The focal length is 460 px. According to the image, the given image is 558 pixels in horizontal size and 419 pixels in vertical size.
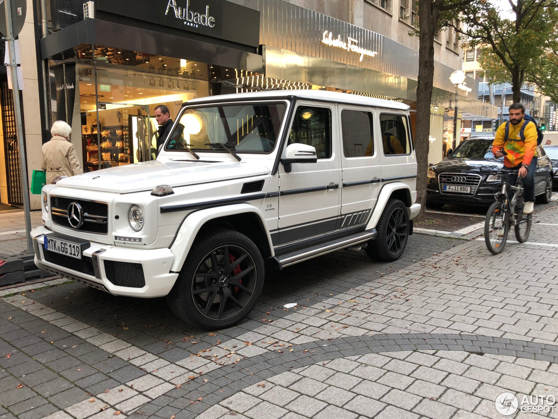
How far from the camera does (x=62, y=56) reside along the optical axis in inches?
366

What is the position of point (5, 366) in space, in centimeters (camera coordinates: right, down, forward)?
(-203, 117, 341)

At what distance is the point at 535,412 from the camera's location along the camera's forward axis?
2802 mm

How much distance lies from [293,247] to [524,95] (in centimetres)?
8005

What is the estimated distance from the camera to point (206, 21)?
10.8m

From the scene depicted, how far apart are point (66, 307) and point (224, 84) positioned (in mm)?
9231

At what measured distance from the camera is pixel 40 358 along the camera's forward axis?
3533 mm

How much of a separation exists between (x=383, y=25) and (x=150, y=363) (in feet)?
63.7

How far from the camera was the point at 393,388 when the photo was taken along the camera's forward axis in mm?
3075

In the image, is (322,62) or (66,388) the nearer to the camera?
(66,388)

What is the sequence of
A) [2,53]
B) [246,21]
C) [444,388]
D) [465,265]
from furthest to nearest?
[246,21] > [2,53] > [465,265] > [444,388]

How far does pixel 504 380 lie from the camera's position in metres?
3.17

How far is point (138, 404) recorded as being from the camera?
2.92 meters

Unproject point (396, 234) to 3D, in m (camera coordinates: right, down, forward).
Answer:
(1.65, 0.35, 6.45)

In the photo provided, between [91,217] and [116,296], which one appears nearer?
[91,217]

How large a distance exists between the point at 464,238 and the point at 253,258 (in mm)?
5182

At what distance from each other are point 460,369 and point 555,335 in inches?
47.9

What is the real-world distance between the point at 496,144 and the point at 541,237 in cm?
210

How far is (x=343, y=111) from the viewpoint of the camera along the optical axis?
538 cm

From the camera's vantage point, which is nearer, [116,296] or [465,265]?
[116,296]

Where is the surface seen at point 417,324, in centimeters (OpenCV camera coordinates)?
(126, 105, 418)

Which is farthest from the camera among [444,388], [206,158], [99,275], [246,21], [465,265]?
[246,21]

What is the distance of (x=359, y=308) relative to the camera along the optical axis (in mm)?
4630
